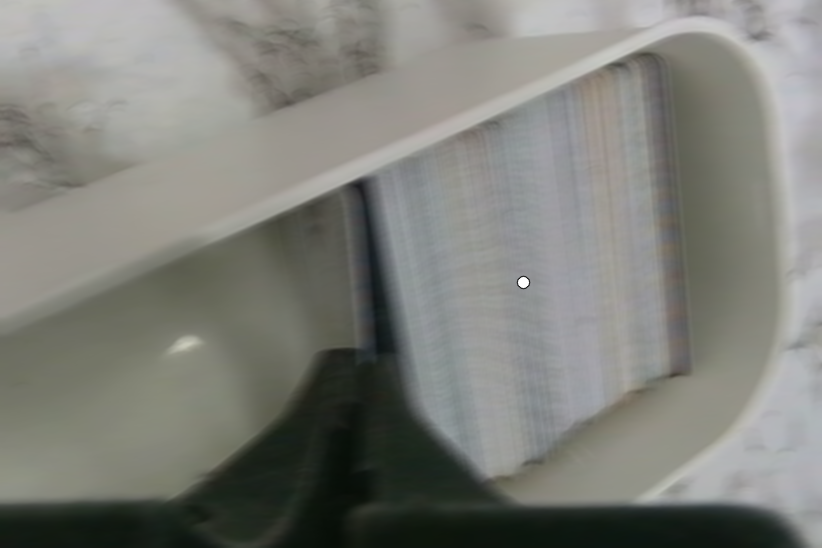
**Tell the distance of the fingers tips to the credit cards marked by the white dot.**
around 0.043m

